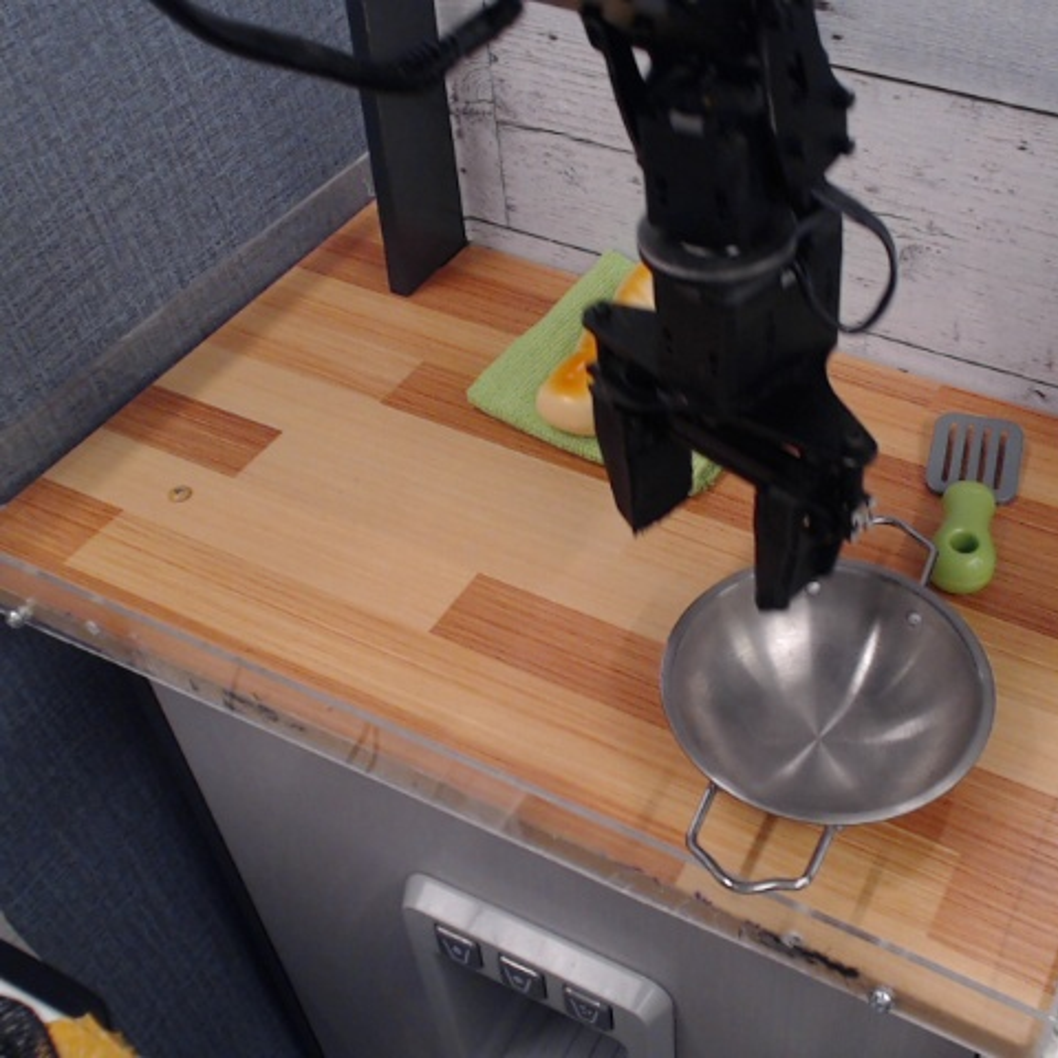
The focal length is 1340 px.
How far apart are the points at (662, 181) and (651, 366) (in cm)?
6.2
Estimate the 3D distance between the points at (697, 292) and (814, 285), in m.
0.037
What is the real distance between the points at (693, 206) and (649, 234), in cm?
1.7
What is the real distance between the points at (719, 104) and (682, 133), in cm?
1.1
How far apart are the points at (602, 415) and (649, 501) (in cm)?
3.7
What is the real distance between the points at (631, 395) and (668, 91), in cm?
9.9
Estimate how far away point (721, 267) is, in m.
0.319
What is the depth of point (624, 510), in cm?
41.1
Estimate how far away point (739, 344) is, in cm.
34.1
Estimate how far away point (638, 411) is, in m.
0.389
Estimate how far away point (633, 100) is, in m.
0.319
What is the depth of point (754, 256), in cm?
32.2
